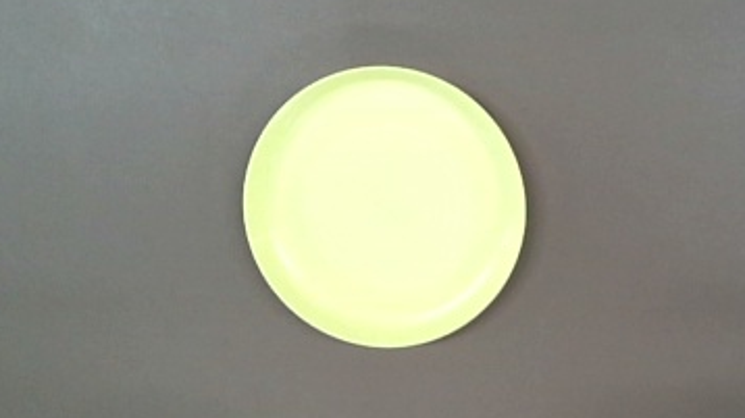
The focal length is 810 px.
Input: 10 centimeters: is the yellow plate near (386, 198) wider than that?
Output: yes
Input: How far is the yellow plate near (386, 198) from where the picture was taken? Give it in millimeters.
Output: 537
